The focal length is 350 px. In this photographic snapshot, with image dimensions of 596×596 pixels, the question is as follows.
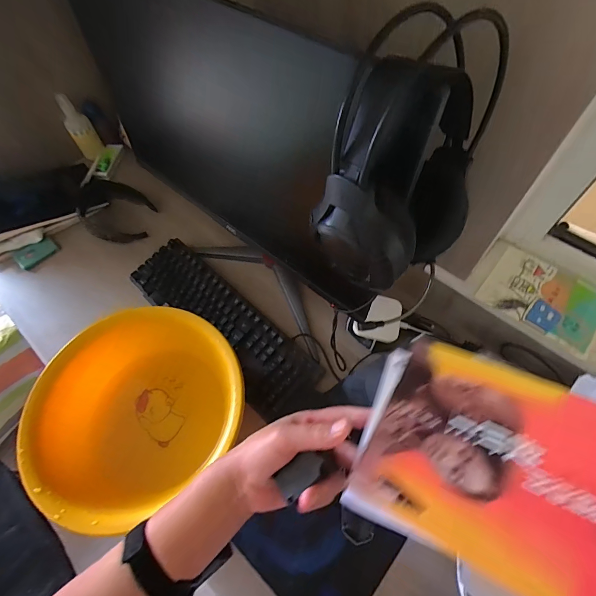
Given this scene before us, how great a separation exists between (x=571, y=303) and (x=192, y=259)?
67.7cm

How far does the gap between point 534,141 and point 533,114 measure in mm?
31

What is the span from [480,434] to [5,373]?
4.415 ft

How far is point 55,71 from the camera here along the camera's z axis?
827mm

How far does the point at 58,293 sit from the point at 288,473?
2.608 ft

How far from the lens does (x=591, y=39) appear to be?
286 mm

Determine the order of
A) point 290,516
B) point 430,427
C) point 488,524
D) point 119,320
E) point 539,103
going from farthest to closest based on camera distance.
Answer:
point 119,320
point 290,516
point 539,103
point 430,427
point 488,524

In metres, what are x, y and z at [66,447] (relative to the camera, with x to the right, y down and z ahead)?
(-0.347, 0.224, 0.519)

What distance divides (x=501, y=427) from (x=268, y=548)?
392mm

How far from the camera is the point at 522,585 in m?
0.21

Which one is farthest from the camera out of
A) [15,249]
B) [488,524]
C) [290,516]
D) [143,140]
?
[15,249]

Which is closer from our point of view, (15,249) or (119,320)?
(119,320)

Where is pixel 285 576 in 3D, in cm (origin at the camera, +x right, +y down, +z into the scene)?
(-1.8, 38.6, 47.9)

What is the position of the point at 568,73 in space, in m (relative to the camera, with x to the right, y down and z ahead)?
(0.243, -0.202, 0.312)

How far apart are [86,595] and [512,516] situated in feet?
1.11

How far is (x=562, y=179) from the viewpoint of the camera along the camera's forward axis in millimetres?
488

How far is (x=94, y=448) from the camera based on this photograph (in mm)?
548

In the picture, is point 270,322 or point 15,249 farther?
point 15,249

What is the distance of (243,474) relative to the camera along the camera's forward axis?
0.31 m

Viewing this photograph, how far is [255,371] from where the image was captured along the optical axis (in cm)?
61.5

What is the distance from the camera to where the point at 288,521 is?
19.94 inches

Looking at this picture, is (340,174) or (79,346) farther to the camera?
(79,346)

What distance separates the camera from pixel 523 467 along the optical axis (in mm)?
256
